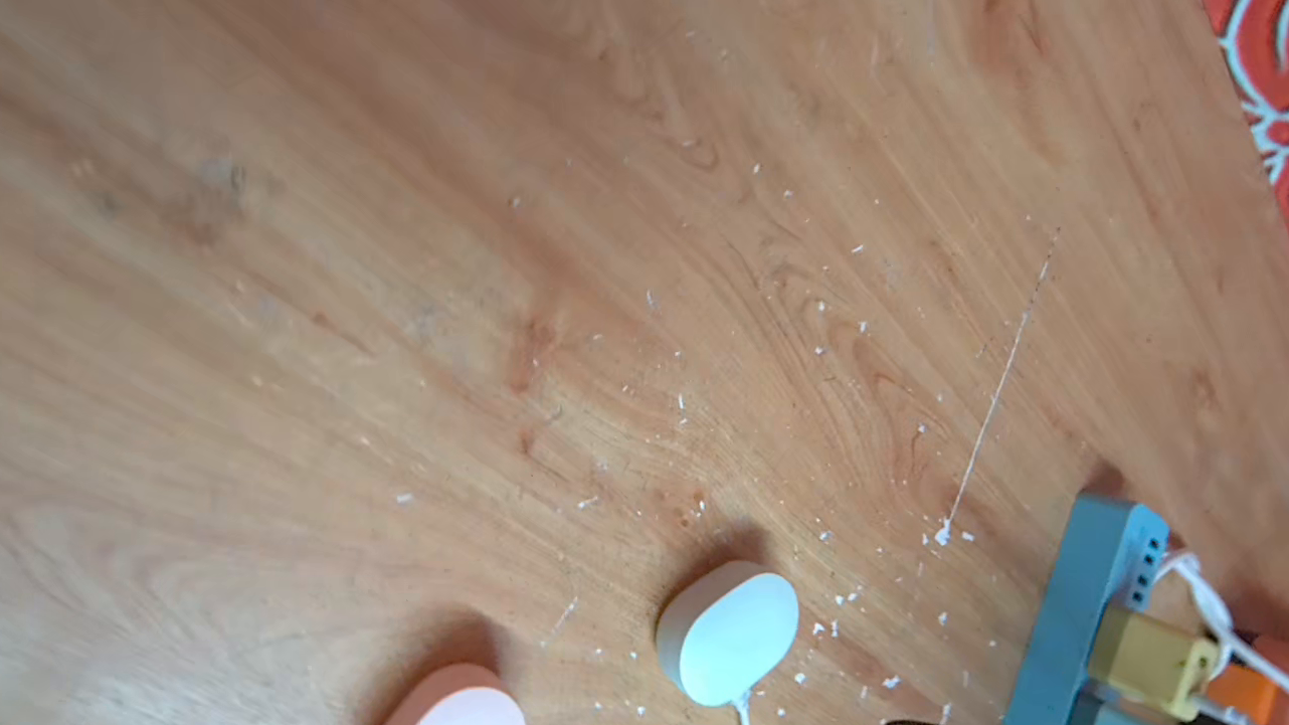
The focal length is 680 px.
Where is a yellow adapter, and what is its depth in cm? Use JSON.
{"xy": [1152, 660], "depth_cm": 35.5}
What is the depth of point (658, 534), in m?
0.271
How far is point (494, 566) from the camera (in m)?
0.240
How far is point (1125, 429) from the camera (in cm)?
43.1
